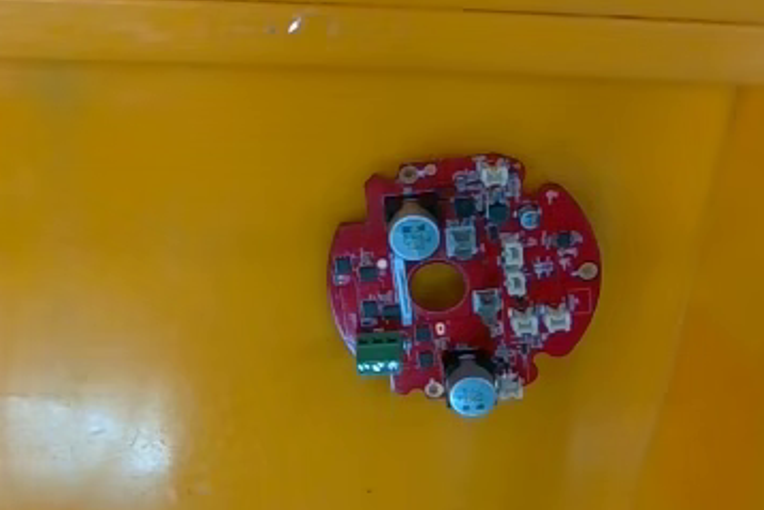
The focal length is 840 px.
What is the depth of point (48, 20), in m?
0.192
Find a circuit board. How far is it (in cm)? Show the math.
Position in the image: (515, 276)
Opposite edges: (404, 393), (520, 162)
Span in pixels = √((520 − 404)² + (393 − 162)²) = 258 px
Actual span ≈ 9.1 cm
Distance from the camera = focal length × actual span / span in pixels = 840 × 9.1 / 258 = 29.6 cm
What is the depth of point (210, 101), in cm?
26.5
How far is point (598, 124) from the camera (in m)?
0.277
